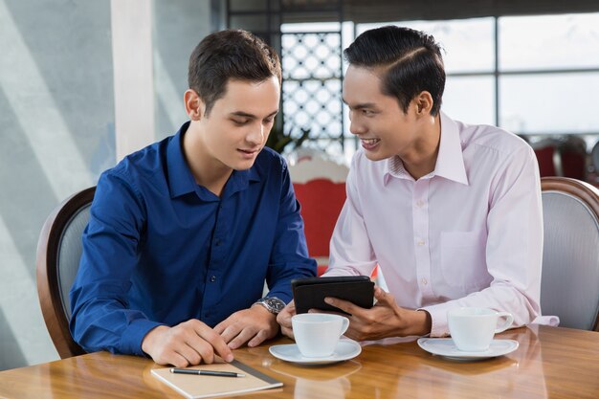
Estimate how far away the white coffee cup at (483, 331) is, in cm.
241.1
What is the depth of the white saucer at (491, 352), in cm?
244.3
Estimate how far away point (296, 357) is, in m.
2.44
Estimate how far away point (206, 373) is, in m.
2.33
